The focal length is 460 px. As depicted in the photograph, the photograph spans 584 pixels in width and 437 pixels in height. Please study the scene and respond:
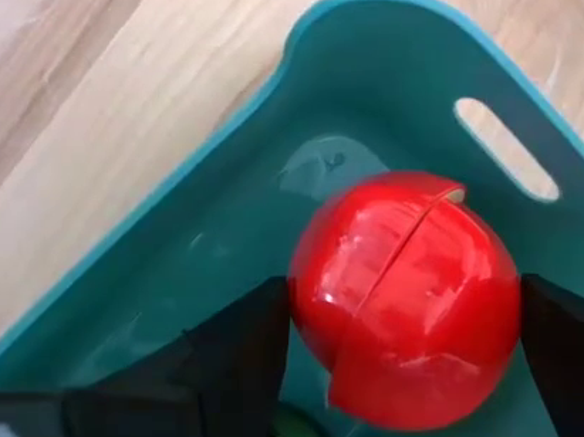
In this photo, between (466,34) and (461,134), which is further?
(461,134)

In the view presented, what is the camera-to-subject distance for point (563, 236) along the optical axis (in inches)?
4.22

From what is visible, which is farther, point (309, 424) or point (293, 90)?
point (309, 424)

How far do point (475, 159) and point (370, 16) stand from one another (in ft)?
0.169

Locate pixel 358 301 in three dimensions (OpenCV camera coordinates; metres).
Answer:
(0.011, 0.014, 0.078)

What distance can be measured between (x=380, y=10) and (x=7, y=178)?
107 millimetres

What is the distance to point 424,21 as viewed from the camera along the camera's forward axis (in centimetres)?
8.9

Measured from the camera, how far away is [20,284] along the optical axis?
13.4cm

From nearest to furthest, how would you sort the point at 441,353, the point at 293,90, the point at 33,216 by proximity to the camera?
1. the point at 441,353
2. the point at 293,90
3. the point at 33,216

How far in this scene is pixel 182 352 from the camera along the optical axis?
7.1 cm

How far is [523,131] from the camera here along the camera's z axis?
0.096 meters

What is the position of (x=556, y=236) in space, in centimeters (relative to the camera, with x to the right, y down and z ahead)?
(6.8, 0.5, 11.0)

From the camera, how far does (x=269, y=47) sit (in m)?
0.139

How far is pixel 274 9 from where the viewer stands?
0.456 feet

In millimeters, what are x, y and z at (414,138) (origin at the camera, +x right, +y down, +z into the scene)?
(35, -23, 128)

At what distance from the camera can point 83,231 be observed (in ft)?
0.443

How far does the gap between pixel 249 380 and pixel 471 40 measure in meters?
0.076

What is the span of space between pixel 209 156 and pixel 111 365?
69 mm

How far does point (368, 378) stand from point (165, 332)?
73mm

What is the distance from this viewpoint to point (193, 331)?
3.13 inches

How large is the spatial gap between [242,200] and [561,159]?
8.5cm

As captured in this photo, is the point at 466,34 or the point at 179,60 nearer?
the point at 466,34

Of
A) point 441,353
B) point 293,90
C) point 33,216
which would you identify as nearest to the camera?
point 441,353
